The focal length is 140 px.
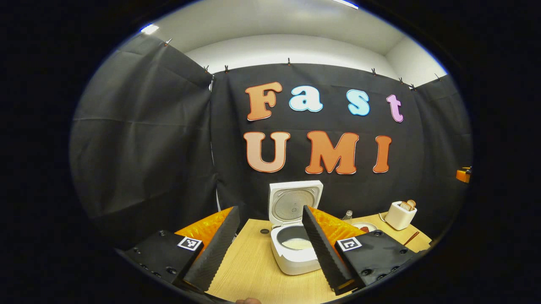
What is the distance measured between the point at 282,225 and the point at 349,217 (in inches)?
13.08

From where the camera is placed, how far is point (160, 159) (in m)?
0.530

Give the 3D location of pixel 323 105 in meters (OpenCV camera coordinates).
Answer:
(0.365, -0.381, 0.828)

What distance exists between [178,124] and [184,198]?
51.6cm

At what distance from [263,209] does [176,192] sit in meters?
0.652

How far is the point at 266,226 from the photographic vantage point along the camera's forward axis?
767mm

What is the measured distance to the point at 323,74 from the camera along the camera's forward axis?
0.812m

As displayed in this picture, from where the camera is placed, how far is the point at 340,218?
0.815 metres

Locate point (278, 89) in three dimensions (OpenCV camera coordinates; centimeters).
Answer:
(5.6, -53.6, 88.4)

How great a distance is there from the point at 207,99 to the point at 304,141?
0.853 m

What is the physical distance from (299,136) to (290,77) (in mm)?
532

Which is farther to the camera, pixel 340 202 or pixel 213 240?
pixel 340 202

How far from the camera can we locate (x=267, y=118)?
90.6cm

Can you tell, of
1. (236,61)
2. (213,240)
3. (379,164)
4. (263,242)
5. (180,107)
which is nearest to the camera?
(213,240)

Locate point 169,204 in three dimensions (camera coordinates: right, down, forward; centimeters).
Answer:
(-55.6, 31.3, 53.8)

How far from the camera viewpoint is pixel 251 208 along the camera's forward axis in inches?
39.43

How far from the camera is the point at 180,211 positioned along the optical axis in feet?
1.996

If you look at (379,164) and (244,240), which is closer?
(244,240)

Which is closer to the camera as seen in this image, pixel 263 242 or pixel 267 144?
pixel 263 242

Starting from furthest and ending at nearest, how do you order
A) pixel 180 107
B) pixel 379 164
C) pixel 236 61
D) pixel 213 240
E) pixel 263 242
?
pixel 236 61
pixel 379 164
pixel 180 107
pixel 263 242
pixel 213 240

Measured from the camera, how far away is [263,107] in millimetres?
908

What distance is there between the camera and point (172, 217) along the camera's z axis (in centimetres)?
52.9

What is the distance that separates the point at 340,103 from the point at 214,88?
102.8 cm
